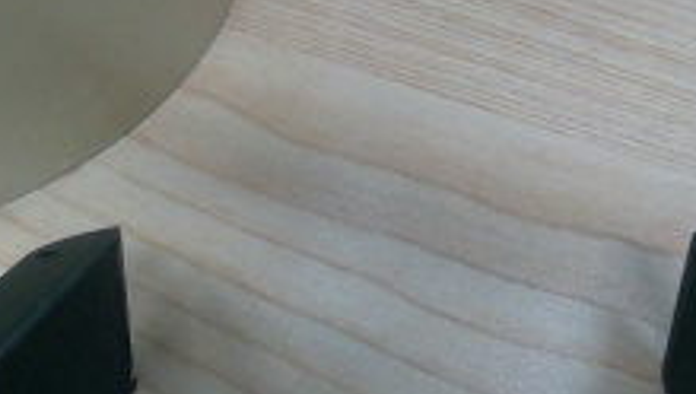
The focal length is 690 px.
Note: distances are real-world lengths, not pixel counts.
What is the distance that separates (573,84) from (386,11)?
3.9cm

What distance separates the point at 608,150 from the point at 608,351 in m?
0.04

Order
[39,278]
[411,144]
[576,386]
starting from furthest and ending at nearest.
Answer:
1. [411,144]
2. [576,386]
3. [39,278]

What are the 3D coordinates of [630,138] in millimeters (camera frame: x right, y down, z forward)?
(50, -10, 124)

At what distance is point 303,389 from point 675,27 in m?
0.10

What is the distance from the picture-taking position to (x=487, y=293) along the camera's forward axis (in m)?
0.11

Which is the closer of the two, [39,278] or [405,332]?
[39,278]

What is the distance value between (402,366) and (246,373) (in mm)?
23

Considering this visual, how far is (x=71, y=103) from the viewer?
4.30 inches

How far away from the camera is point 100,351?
0.259ft

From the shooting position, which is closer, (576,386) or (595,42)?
(576,386)

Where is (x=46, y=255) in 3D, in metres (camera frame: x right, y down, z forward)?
(-0.035, 0.007, 0.080)

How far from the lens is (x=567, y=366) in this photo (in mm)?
102

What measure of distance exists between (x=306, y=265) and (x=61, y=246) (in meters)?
0.04

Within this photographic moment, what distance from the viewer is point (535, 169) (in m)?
0.12

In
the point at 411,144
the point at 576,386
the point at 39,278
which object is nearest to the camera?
the point at 39,278

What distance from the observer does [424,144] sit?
0.401 ft

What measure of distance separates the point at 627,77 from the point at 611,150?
0.057 ft

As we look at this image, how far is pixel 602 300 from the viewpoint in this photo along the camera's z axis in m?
0.11

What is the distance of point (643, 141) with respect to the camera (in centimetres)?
12.3

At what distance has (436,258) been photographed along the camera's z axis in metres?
0.11

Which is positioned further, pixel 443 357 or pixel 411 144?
pixel 411 144

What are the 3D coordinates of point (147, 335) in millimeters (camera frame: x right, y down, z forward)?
(-30, 21, 103)
